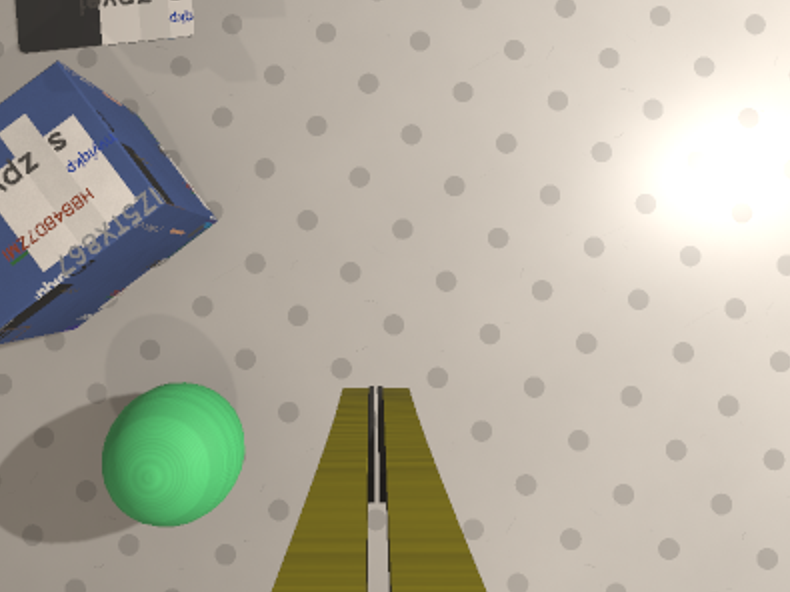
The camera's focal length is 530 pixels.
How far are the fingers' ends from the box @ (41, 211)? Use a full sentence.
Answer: The distance separating the box @ (41, 211) from the fingertips is 14.9 centimeters.
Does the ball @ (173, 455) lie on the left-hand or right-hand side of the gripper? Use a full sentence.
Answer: Relative to the end effector, the ball @ (173, 455) falls on the left.
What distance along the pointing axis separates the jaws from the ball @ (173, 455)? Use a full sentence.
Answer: Looking down the gripper's axis, the fingertips are behind the ball @ (173, 455) by 7.5 centimeters.
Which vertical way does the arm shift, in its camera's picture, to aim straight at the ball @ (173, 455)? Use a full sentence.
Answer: Per the wrist feed, pointing the jaws at the ball @ (173, 455) needs a move down.
